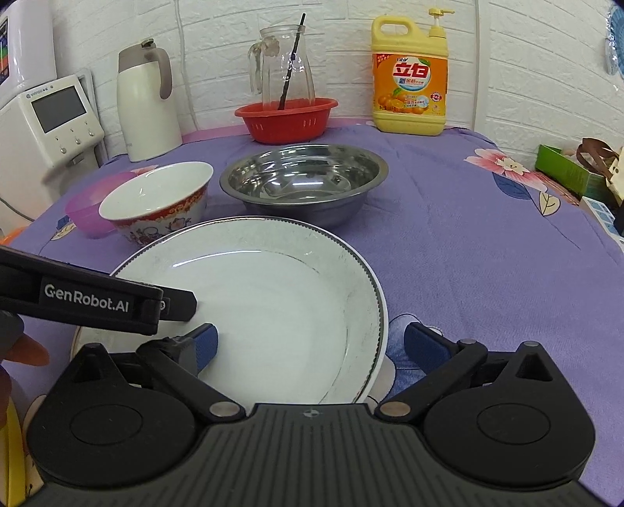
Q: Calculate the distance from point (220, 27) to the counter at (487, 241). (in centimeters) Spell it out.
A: sixty-three centimetres
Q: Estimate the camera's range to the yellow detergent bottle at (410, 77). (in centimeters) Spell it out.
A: forty-two centimetres
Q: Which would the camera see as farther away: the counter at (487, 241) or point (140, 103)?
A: point (140, 103)
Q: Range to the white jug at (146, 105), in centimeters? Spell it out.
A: forty-five centimetres
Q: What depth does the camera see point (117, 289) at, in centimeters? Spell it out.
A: nine centimetres
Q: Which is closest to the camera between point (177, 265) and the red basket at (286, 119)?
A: point (177, 265)
